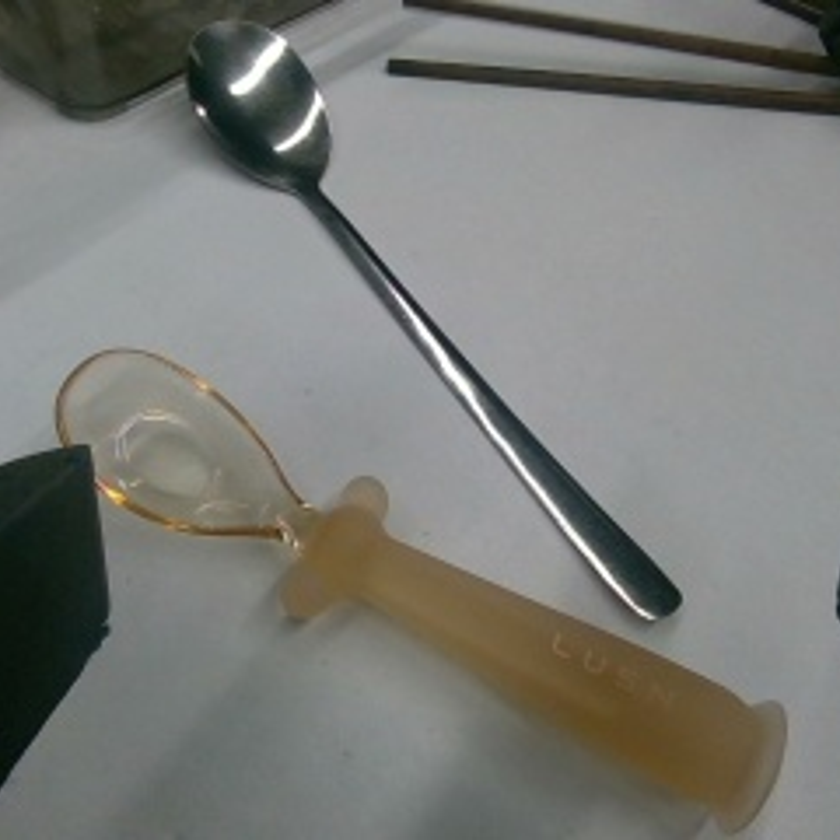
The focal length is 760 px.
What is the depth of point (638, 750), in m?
0.112
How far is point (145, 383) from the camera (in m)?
0.154
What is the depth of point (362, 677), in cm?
12.6
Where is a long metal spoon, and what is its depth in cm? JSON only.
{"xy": [250, 82], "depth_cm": 19.4}
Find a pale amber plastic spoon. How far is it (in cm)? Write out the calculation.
Pixel: (187, 470)
Opposite edges: (59, 391), (769, 793)
Size in pixels = √((769 - 59)² + (793 - 391)²) = 816 px
Physical size ≈ 14.1 cm
Distance = focal length × physical size / size in pixels = 760 × 14.1 / 816 = 13.1 cm
